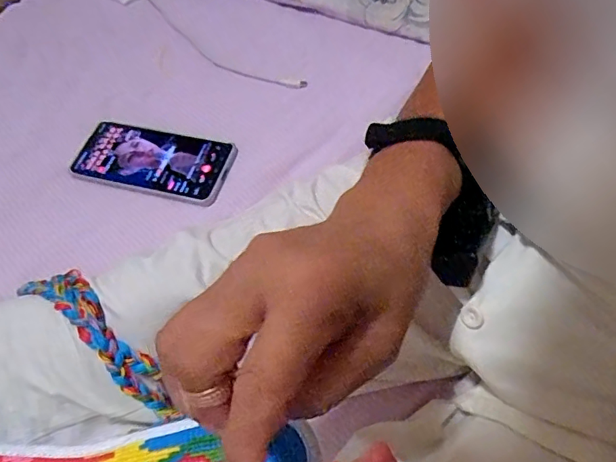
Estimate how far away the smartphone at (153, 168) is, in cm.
51.5
